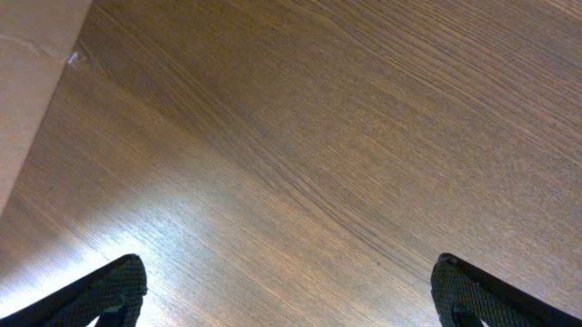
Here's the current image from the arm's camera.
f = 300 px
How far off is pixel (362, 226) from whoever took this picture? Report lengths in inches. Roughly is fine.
It's roughly 12 inches from the lens.
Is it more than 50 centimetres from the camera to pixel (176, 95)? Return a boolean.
false
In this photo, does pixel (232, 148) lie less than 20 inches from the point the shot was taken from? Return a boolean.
true
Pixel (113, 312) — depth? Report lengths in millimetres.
81 millimetres from the camera.
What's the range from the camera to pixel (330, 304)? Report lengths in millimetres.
316 millimetres.
